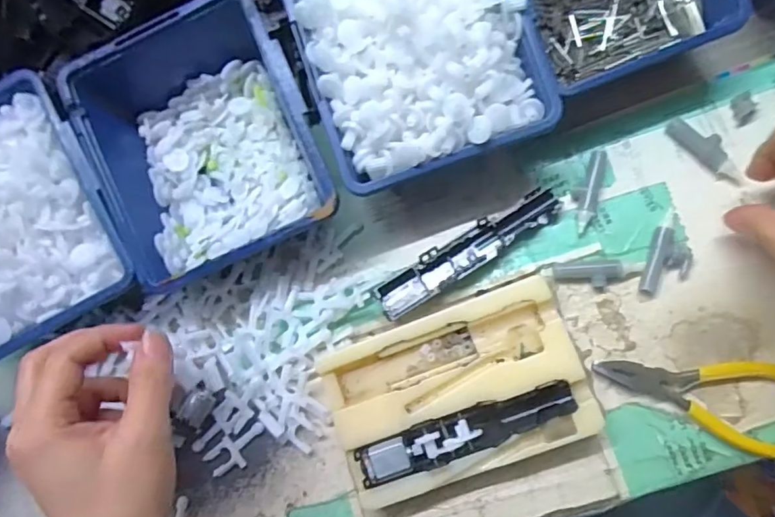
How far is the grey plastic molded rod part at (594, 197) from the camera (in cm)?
30.3
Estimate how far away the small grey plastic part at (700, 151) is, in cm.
29.8
